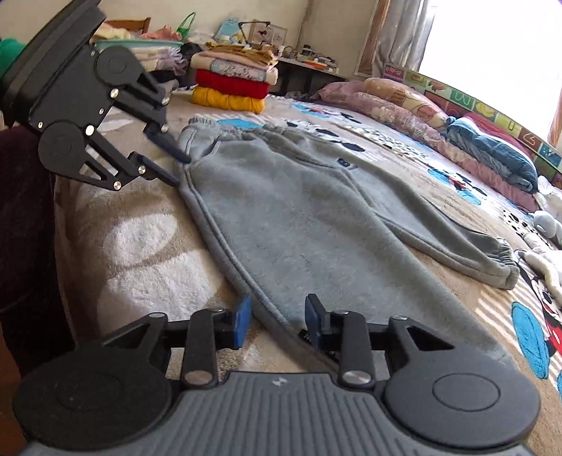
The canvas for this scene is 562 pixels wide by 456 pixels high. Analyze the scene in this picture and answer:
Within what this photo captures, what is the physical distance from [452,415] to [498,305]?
305mm

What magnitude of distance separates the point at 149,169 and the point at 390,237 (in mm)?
231

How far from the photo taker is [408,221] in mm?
328

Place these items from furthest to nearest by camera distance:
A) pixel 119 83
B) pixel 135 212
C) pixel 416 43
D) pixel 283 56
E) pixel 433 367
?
pixel 283 56
pixel 416 43
pixel 135 212
pixel 119 83
pixel 433 367

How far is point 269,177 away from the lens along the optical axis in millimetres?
304

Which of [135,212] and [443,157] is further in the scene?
[443,157]

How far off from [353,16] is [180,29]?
1.37m

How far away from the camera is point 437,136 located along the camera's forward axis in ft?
3.71

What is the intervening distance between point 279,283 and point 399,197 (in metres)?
0.29

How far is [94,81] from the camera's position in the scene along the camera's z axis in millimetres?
149

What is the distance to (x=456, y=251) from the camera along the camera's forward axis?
0.29 m

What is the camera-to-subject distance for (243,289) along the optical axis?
0.18 metres

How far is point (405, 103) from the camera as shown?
127.8 centimetres

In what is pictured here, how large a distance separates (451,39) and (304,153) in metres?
1.86

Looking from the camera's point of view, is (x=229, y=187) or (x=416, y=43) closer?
(x=229, y=187)

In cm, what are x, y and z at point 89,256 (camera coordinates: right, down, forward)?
(-15.1, 2.2, 17.4)

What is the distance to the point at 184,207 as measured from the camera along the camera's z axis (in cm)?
24.9

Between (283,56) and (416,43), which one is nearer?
(416,43)

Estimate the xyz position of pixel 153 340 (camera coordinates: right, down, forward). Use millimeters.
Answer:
(-38, 33, 69)

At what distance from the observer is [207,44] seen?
550mm

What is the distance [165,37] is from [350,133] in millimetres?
1211

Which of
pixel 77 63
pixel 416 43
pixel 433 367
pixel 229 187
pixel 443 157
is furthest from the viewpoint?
pixel 416 43

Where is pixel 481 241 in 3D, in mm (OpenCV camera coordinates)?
(306, 18, 329)
